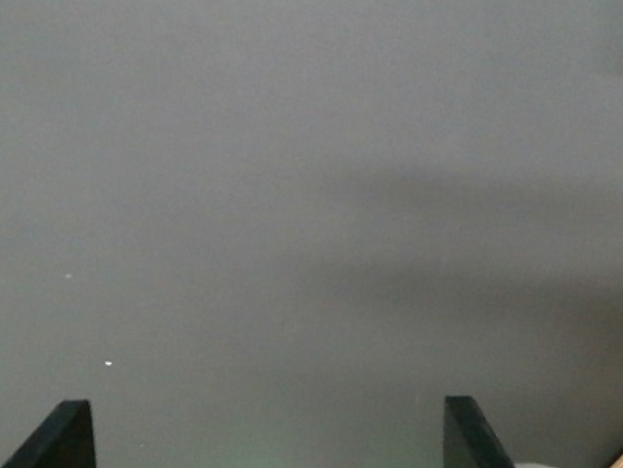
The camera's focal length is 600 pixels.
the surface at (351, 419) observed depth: 66 cm
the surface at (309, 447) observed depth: 68 cm
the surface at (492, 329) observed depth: 61 cm
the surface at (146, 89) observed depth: 55 cm
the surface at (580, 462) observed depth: 66 cm
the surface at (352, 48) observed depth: 52 cm
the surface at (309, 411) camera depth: 66 cm
